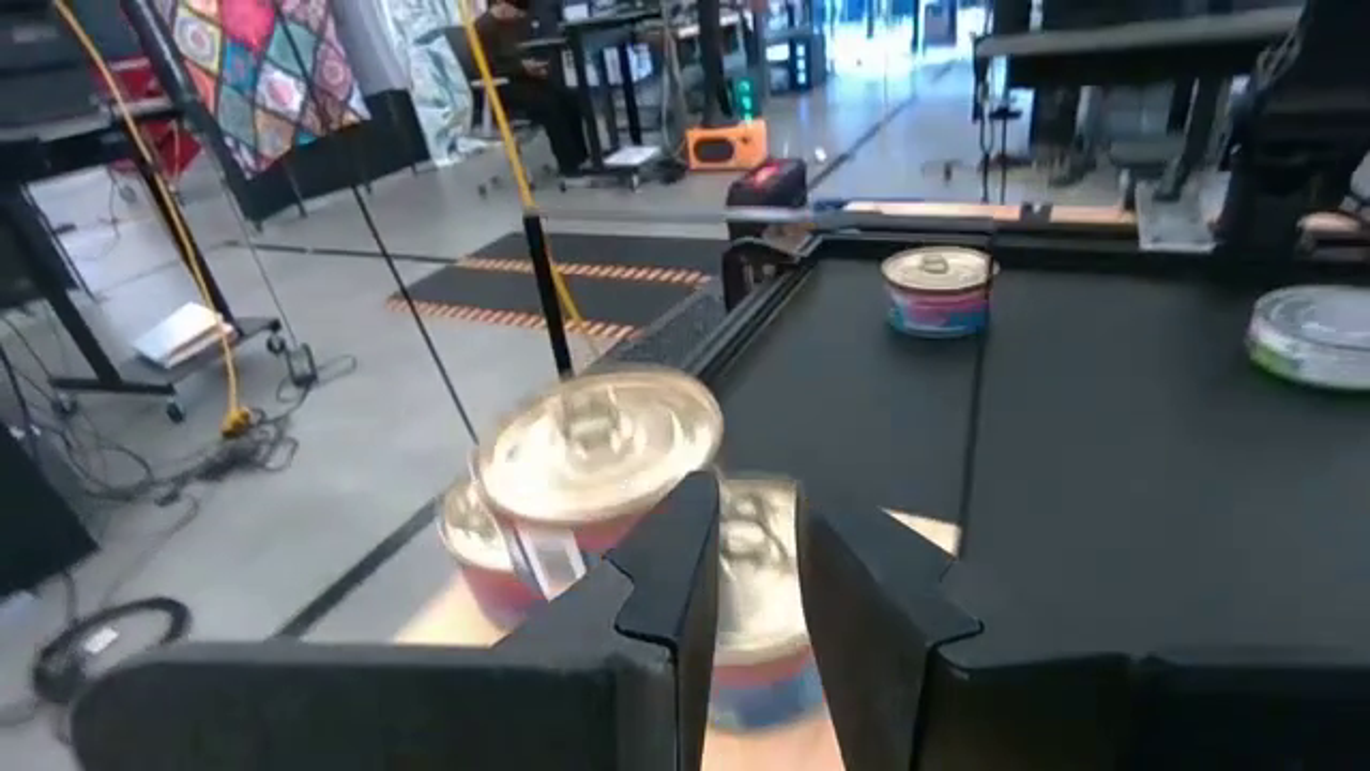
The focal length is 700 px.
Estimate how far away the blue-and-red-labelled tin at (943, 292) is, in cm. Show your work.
True size ≈ 7.4 cm
Edges: (887, 292), (987, 292)
Size in pixels = 987 - 887 = 100 px
Depth = focal length × true size / size in pixels = 700 × 7.4 / 100 = 51.8 cm
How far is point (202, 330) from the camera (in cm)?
266.6
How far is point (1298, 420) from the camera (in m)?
0.398
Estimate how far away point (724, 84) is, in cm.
421.6
